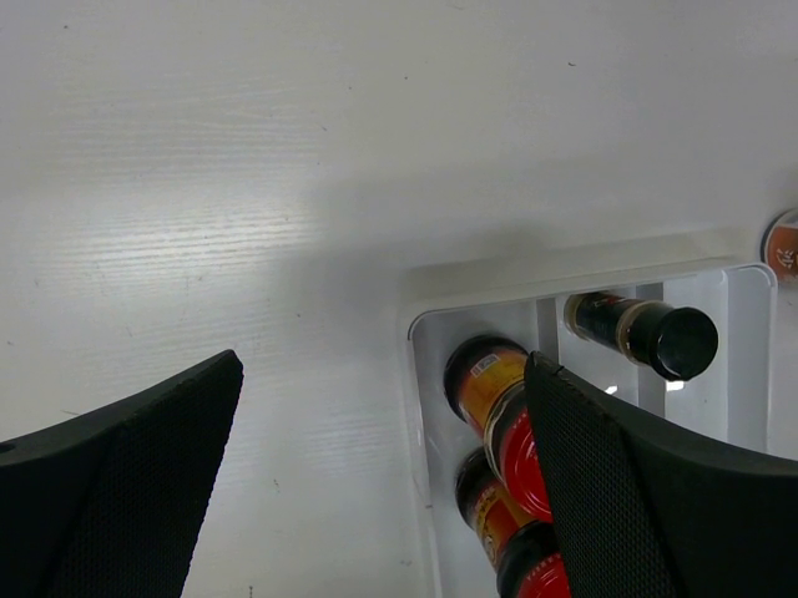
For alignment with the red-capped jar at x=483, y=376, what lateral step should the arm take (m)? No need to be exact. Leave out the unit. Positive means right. 0.06
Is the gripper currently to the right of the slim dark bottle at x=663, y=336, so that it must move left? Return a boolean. False
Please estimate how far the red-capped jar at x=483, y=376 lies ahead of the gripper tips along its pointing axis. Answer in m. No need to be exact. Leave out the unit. 0.07
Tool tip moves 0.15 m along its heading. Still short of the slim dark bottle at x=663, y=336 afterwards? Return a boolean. False
